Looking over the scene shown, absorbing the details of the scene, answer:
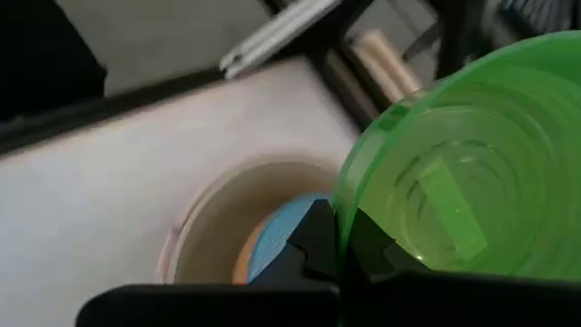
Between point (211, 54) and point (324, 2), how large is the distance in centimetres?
13.5

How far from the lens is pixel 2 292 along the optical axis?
0.198 m

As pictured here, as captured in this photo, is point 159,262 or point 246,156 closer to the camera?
point 159,262

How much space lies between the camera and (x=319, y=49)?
0.413 m

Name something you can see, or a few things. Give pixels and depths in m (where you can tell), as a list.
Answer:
- green bowl (485, 168): 0.136 m
- beige bowl (211, 214)
- blue bowl (283, 234)

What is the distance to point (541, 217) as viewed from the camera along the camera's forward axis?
14.3 centimetres

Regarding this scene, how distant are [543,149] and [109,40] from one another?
13.57 inches

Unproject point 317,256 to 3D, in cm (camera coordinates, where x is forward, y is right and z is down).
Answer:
(6.8, 0.5, 1.9)

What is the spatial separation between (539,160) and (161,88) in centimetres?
29.3

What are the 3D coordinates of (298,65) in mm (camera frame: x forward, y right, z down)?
(436, 10, -127)

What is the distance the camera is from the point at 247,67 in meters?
0.369

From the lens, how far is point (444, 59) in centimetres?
29.8

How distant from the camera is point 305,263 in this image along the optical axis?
0.065 meters

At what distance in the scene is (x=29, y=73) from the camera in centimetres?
25.6

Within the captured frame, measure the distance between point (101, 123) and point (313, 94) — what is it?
247mm

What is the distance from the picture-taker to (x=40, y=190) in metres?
0.230

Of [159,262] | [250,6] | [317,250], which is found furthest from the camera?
[250,6]
